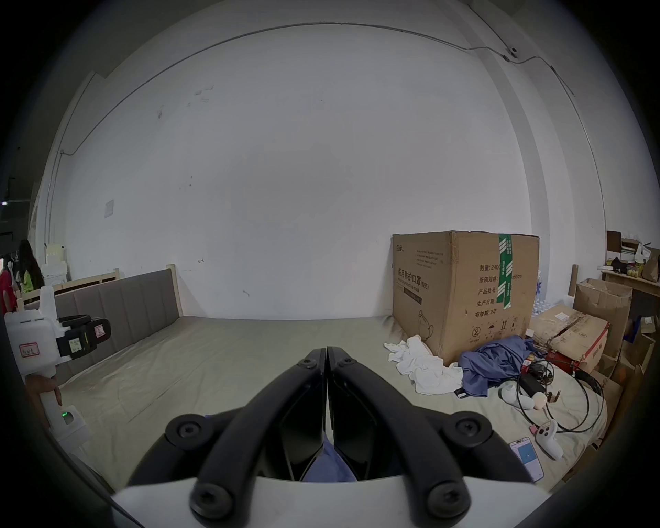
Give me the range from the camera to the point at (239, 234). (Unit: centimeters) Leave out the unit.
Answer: 112.1
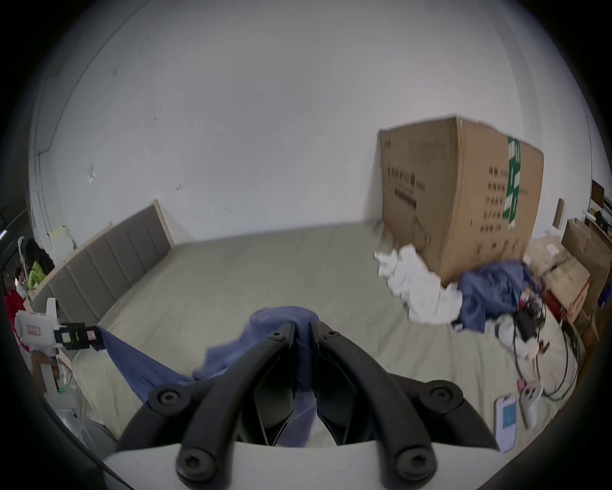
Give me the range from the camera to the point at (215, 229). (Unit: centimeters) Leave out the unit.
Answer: 111.2
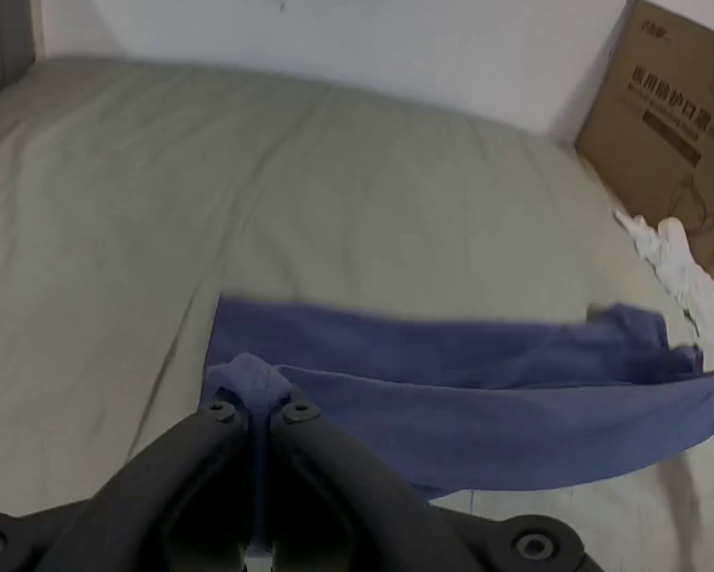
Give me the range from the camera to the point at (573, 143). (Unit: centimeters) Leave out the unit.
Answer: 103.8
